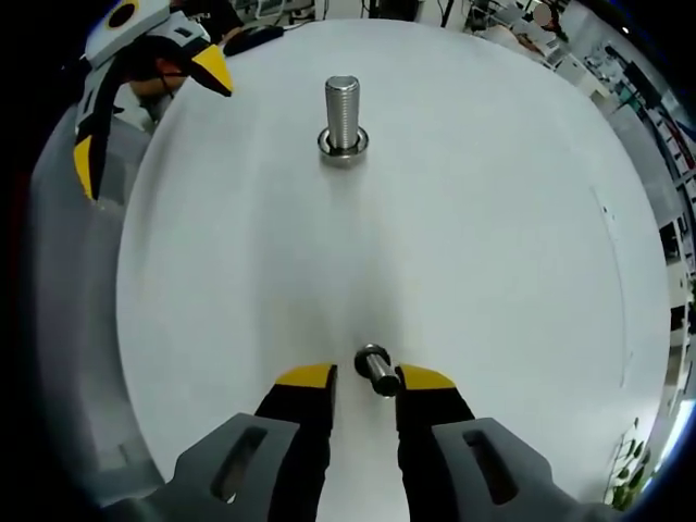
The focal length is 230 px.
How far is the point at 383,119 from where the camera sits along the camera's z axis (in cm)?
17.0

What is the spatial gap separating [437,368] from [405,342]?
1.10 inches

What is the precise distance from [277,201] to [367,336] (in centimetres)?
10.6

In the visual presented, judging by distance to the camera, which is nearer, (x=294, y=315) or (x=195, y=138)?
(x=294, y=315)

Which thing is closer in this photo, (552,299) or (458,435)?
(458,435)

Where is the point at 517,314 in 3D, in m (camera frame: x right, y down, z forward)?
(0.116, 0.035, 0.135)

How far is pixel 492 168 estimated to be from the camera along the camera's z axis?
0.163m

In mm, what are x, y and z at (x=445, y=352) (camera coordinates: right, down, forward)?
(55, 53, 129)

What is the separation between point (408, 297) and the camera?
0.448 ft

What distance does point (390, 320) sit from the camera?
0.133 metres

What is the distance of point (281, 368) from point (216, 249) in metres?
0.091

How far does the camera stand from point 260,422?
0.182 ft

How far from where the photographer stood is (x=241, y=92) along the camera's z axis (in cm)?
18.2

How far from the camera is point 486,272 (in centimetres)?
14.1

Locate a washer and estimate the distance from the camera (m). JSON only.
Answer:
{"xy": [343, 144], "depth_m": 0.136}

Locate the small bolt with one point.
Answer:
(377, 367)

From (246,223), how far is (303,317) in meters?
0.076

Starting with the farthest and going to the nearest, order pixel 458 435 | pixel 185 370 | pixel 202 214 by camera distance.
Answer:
pixel 202 214, pixel 185 370, pixel 458 435

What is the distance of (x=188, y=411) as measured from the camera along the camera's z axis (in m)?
0.112
